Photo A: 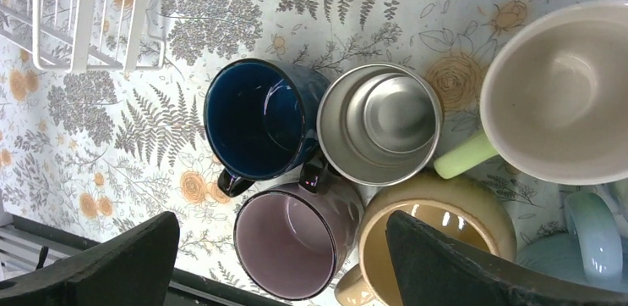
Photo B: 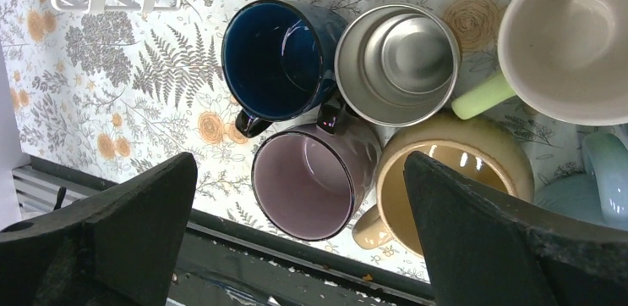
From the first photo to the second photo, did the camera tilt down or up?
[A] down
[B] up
A

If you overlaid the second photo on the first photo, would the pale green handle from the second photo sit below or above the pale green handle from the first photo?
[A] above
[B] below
A

